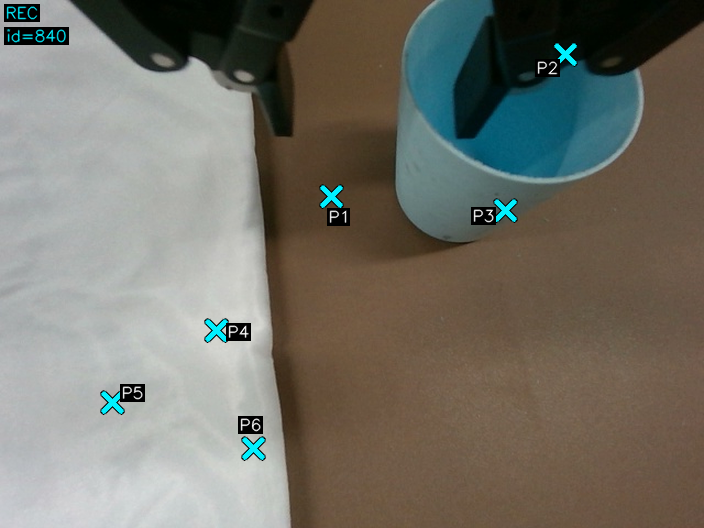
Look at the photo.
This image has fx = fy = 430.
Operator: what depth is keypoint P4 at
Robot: ~17.7 cm
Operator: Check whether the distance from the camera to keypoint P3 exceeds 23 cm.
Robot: no
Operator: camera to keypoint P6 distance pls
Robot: ~16.3 cm
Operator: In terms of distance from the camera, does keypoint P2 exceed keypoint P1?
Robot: no
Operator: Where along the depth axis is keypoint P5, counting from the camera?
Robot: ~16.7 cm
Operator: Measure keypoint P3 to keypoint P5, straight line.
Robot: ~16.6 cm
